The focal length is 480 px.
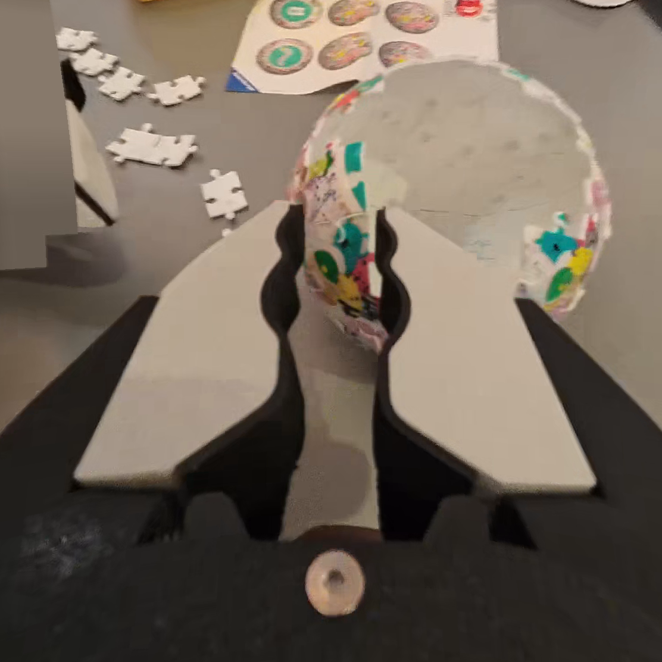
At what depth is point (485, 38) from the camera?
348 mm

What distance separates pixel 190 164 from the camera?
31.3cm

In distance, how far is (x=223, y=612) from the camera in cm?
5.2

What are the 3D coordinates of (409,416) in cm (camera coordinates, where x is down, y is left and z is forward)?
(1.2, -1.2, 7.3)

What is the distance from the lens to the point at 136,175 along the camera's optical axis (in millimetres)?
311

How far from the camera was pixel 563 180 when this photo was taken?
0.510 feet

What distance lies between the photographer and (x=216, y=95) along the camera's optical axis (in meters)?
0.338

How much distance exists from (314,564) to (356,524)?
0.179 meters

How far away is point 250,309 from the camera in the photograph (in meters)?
0.091

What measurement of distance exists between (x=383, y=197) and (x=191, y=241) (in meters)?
0.170

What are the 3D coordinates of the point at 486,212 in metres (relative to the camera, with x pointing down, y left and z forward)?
(-0.041, -0.053, 0.156)

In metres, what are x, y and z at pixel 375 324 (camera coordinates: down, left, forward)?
(-0.004, -0.016, 0.173)

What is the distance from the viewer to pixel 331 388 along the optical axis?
248 mm

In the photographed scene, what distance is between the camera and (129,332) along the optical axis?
3.40 inches
